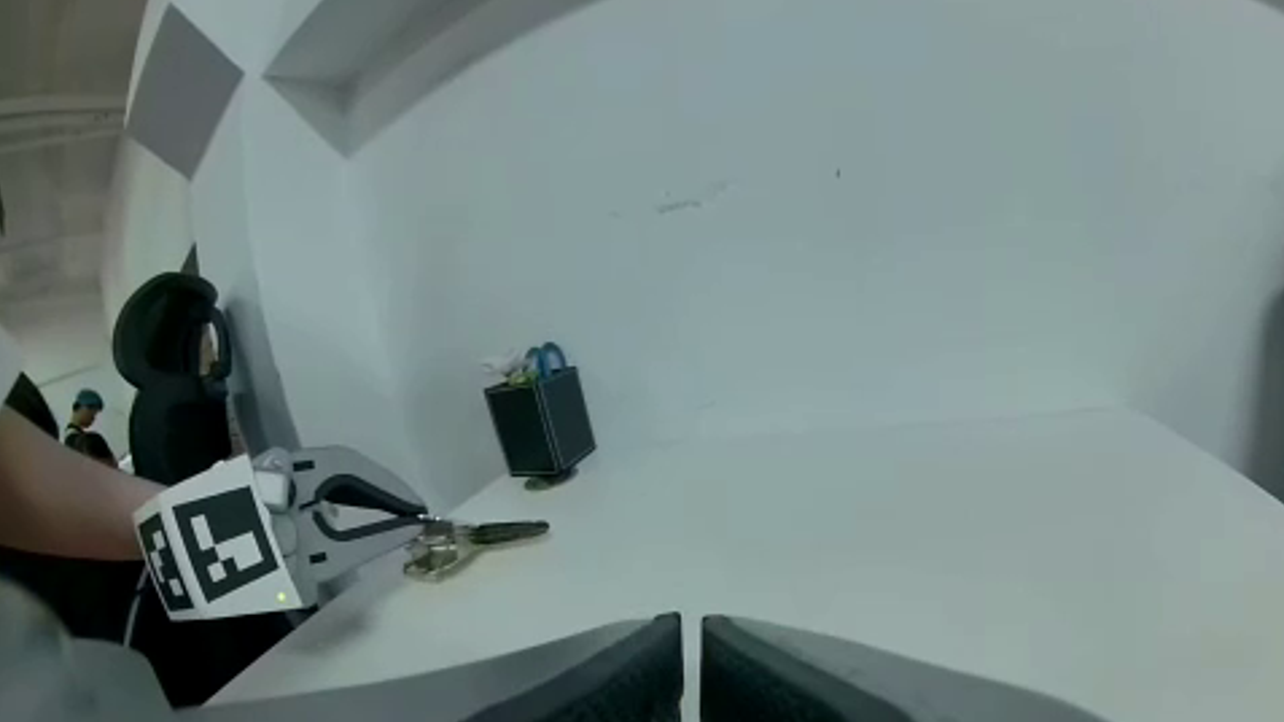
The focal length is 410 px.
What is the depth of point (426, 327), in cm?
60.3
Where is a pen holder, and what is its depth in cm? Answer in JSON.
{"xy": [542, 427], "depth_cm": 47.1}
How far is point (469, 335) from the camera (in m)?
0.580
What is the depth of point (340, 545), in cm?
23.1
